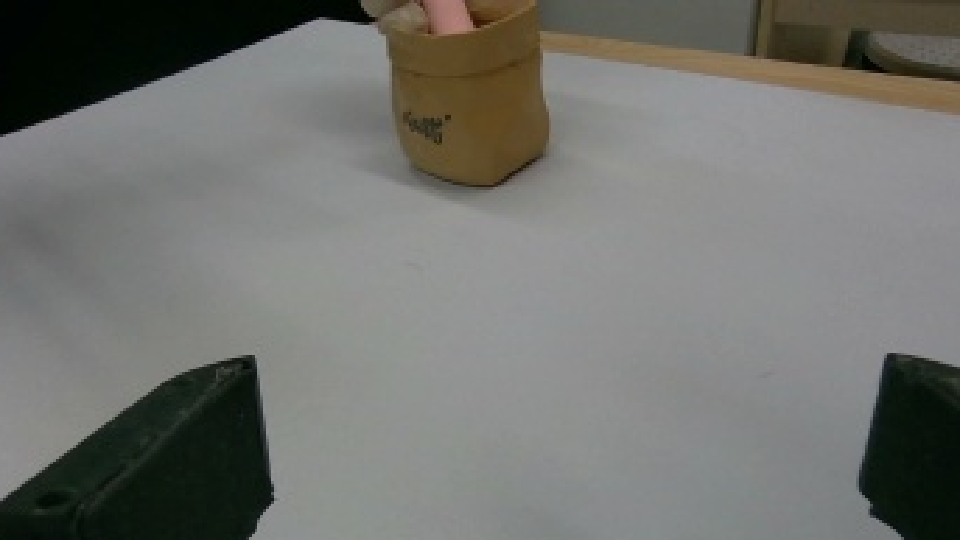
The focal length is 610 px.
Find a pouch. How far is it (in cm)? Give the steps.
Pixel: (468, 113)
Edges: (396, 106), (540, 90)
Apparent size = √((540 − 396)² + (106 − 90)²) = 145 px
Physical size ≈ 7.4 cm
Distance = focal length × physical size / apparent size = 610 × 7.4 / 145 = 31.1 cm
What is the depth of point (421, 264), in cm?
27.4
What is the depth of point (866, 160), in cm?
28.9
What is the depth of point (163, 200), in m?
0.360
